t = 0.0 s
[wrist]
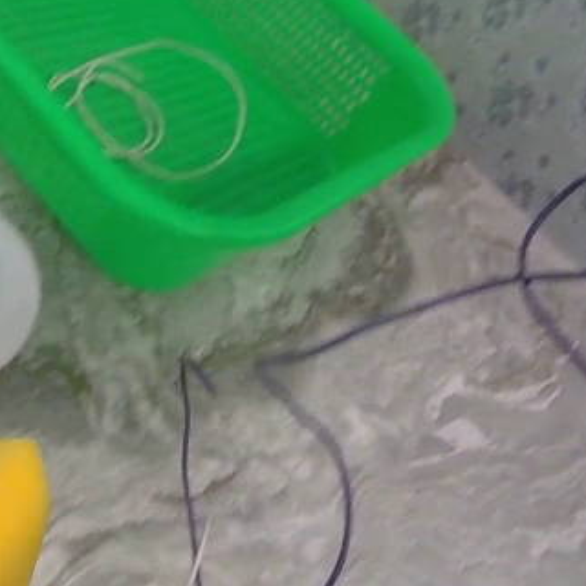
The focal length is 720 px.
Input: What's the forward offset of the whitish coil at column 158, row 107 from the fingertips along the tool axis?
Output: 37.7 cm
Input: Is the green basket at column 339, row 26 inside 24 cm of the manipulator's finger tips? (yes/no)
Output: no
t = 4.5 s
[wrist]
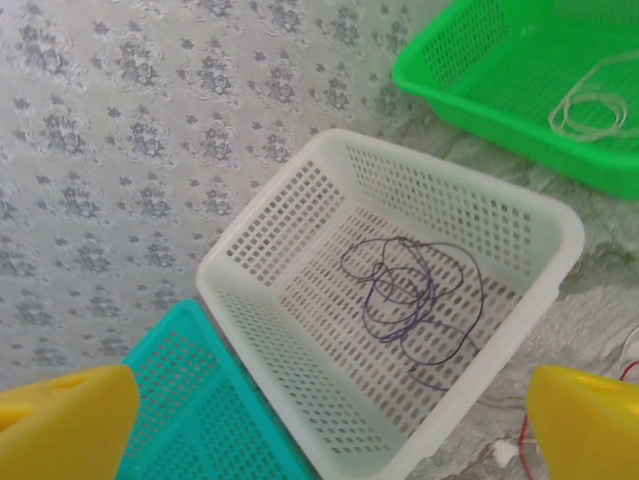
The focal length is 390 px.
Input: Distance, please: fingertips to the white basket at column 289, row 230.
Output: 43.9 cm
